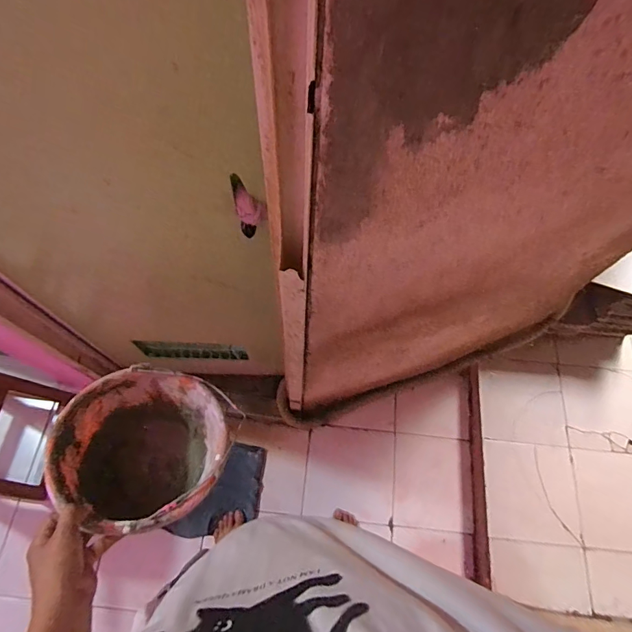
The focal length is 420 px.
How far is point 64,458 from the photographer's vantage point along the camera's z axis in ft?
2.013

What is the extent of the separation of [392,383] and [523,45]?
4.372ft

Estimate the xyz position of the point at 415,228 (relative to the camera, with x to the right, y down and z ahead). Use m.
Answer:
(0.134, -0.117, 0.561)

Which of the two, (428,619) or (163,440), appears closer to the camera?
(428,619)

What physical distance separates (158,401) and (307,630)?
55.9 cm

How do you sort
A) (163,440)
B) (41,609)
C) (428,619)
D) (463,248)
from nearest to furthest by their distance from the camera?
(428,619)
(41,609)
(463,248)
(163,440)

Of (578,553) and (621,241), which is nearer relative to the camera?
(621,241)

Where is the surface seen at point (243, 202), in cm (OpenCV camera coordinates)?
(-11.4, -17.7, 65.1)

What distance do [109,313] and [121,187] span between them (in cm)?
52.2

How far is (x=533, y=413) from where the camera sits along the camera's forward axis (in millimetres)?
1467

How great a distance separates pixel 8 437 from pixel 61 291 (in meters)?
0.580

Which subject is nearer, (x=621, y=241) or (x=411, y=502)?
(x=621, y=241)

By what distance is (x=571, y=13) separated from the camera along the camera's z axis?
13.24 inches

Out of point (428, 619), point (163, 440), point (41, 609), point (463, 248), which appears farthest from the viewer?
point (163, 440)

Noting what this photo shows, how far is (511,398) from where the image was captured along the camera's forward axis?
1481 mm

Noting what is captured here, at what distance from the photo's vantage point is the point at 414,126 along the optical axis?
1.289ft

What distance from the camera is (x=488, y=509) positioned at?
1.371 m

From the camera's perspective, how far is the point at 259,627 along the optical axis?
0.305 meters

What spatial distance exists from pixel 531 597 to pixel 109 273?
5.851 feet

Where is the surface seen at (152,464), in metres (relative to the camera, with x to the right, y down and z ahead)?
(-0.293, 0.267, 0.746)

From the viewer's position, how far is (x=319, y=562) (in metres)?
0.370

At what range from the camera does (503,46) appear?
0.342 meters

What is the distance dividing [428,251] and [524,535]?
1.173 meters
